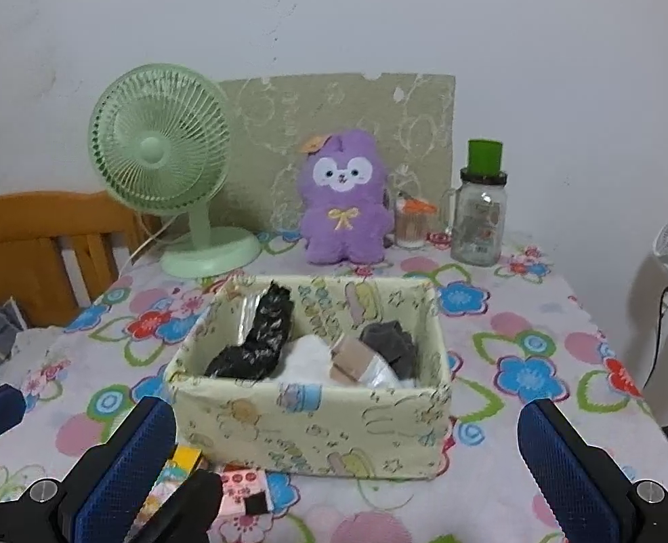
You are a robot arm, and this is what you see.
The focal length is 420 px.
- Depth of the spot at (53, 231) from the viewer, in millimeters? Just the number.
= 783
- Depth of the spot at (584, 125) from the viewer, in millimeters? Just the number.
= 623
- Depth of the spot at (441, 197) from the viewer, in millimeters? Just the number.
= 717
- Depth of the spot at (512, 398) from the viewer, in millimeters? Just the number.
= 357
- Depth of the spot at (280, 542) from the viewer, in millimeters? Just the number.
= 245
